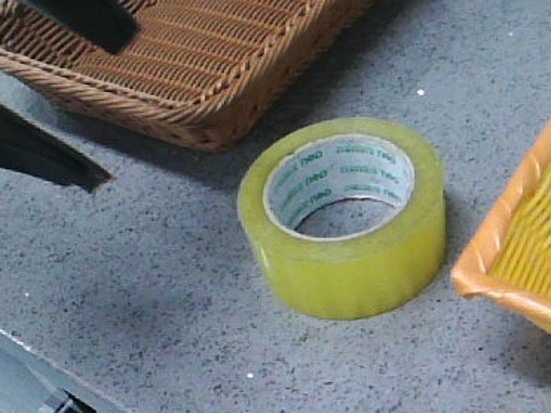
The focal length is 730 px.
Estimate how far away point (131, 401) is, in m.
0.387
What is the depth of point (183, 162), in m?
0.502
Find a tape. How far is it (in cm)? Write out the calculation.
Location: (363, 272)
Edge pixels: (241, 222), (443, 215)
Span in the image = √((443 - 241)² + (222 - 215)²) = 202 px
True span ≈ 10.5 cm
Depth = focal length · true span / span in the image = 730 · 10.5 / 202 = 37.9 cm
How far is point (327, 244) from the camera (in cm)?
36.5
